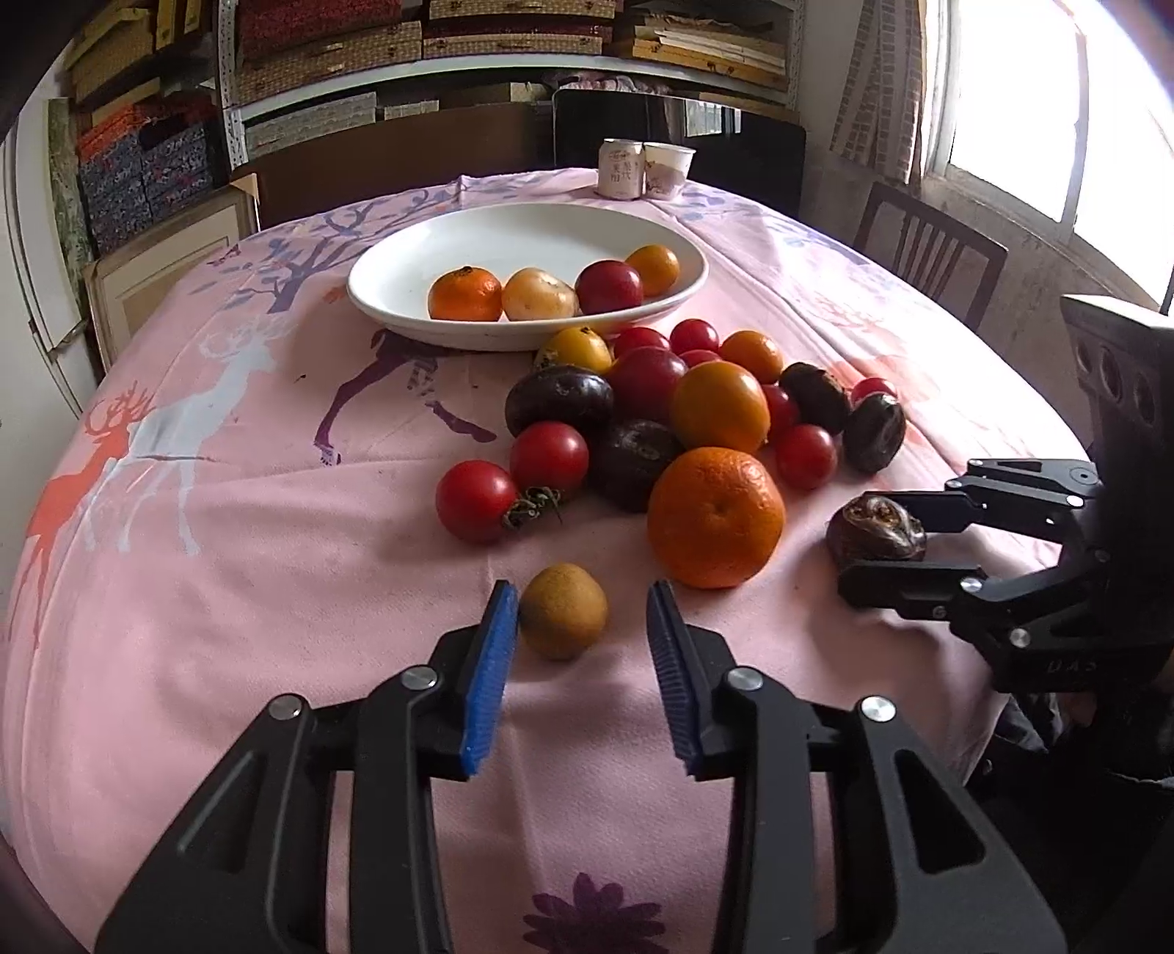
Hey, could you tell me where the dark brown chestnut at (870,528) sits relative to the gripper camera? Give me x, y, z in millimetres, with the axes defined as x forward, y left, z up.
(140, -106, -16)

